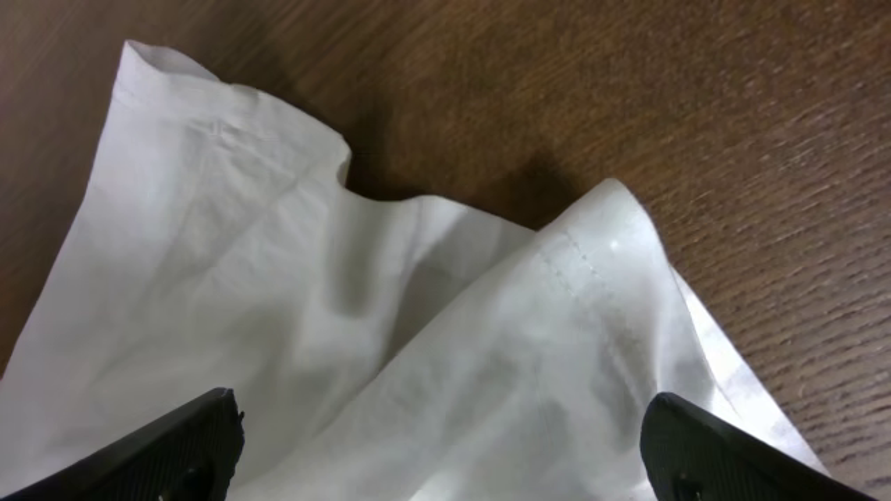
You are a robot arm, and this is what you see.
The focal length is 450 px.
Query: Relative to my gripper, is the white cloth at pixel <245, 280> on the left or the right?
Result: left
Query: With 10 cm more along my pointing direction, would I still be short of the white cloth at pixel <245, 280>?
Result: No
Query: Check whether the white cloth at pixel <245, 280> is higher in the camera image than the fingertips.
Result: Yes
